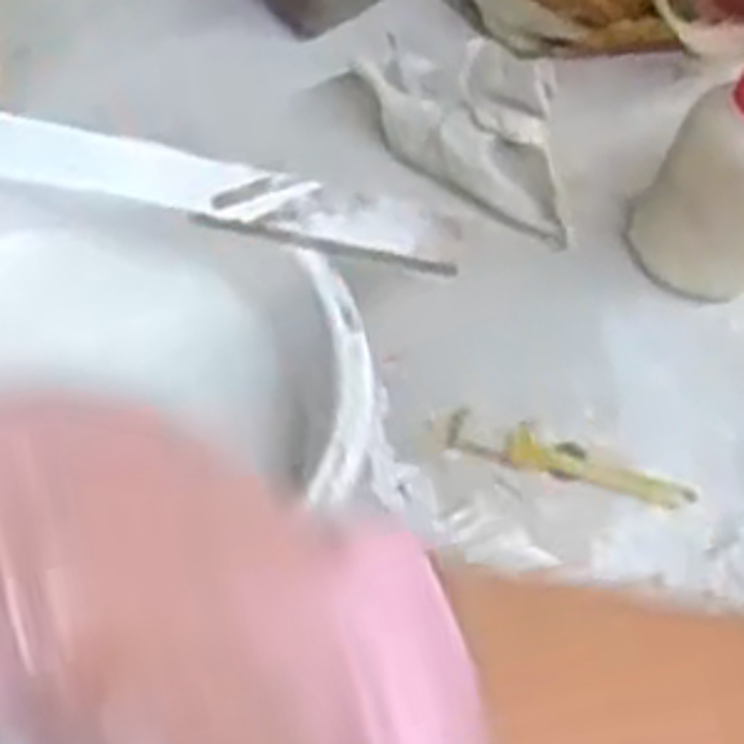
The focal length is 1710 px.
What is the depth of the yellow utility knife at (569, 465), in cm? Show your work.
Edge pixels: (443, 428), (694, 492)
True size across the view: about 10.8 cm
Apparent size = sqrt((694 - 443)^2 + (492 - 428)^2) = 259 px
Depth = focal length * true size / apparent size = 1710 * 10.8 / 259 = 71.3 cm
